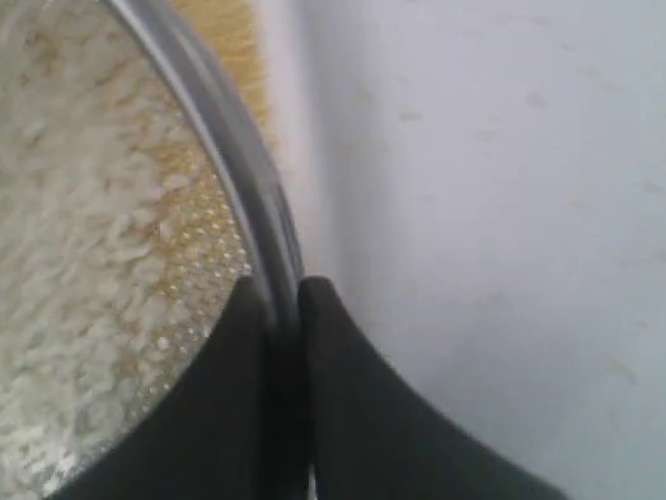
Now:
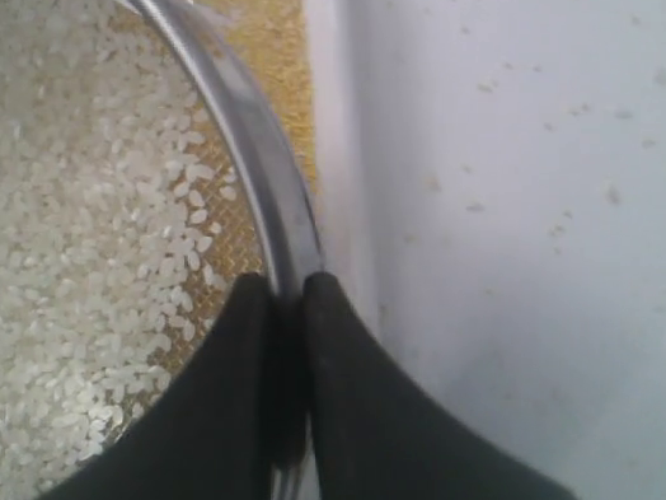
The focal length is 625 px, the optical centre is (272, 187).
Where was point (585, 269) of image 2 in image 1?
[574, 169]
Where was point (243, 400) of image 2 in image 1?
on the gripper
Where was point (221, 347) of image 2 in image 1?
on the gripper
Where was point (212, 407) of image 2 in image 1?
on the gripper
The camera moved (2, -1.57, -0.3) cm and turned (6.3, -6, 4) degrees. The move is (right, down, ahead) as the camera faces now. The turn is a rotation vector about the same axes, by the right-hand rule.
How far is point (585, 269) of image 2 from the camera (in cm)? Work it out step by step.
Match in image 1: (574, 169)
Lens distortion: small
Without the rotation = (574, 169) rotated by (-6.3, 6, -4) degrees = (660, 214)
Disparity in x = 660 - 585 = 75 px
Pixels from centre = 660 - 272 = 388 px
Depth = (focal length × move right - pixels from centre × move ahead) / disparity = (625 × 2 - 388 × (-0.3)) / 75 = (1250 - (-116.4)) / 75 = 1366.4 / 75 = 18.2 cm
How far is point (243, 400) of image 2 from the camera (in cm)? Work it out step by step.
Match in image 1: it moves with the camera, so can't triangulate
Depth by eye ≈ 7.9 cm
